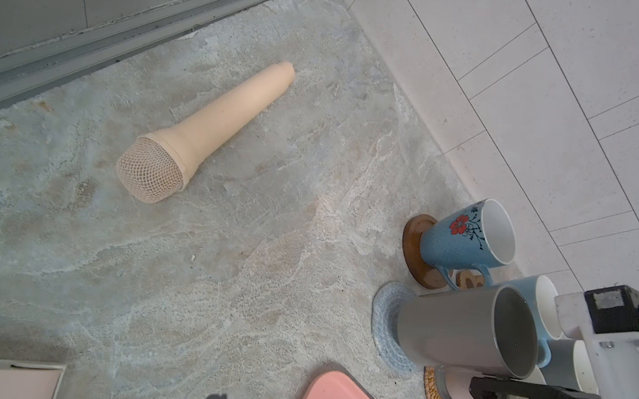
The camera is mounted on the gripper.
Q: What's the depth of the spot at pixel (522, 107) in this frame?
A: 20.6 in
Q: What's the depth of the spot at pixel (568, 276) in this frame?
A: 24.5 in
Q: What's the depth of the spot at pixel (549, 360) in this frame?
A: 16.8 in
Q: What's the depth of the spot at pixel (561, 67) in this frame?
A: 18.6 in
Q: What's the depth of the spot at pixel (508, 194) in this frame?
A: 23.8 in
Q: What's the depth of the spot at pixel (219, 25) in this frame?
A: 15.0 in
